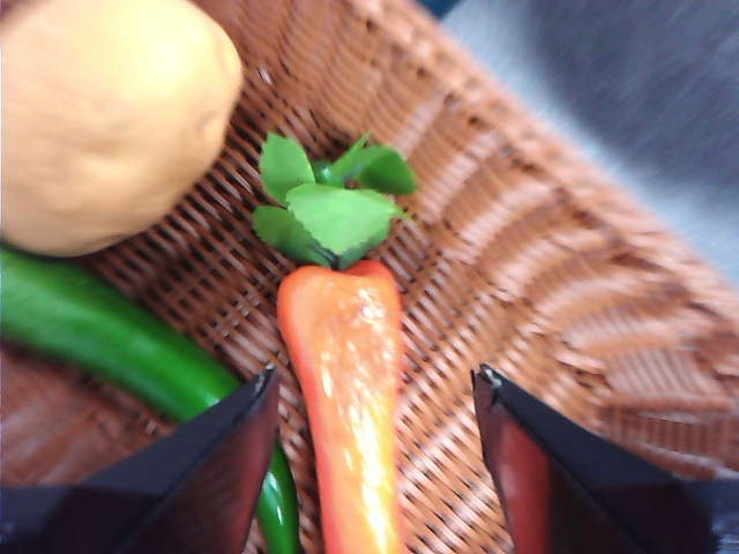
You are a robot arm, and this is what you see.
<question>From the camera, how far is pixel (262, 139)?</question>
<answer>Approx. 21 cm.</answer>
<question>From the camera, how far is pixel (23, 135)?</question>
<answer>Approx. 15 cm.</answer>
<question>From the camera, how far is pixel (89, 455)?</question>
<answer>Approx. 17 cm.</answer>
<question>From the camera, how far is pixel (460, 335)?</question>
<answer>Approx. 21 cm.</answer>
<question>From the camera, how far is pixel (170, 412)?</question>
<answer>Approx. 17 cm.</answer>
<question>From the camera, how far is pixel (183, 127)?</question>
<answer>Approx. 16 cm.</answer>
<question>Compute the depth of pixel (699, 358) in camera coordinates.</question>
<answer>Approx. 17 cm.</answer>
<question>I want to know how far pixel (89, 455) is from pixel (460, 335).</question>
<answer>Approx. 14 cm.</answer>
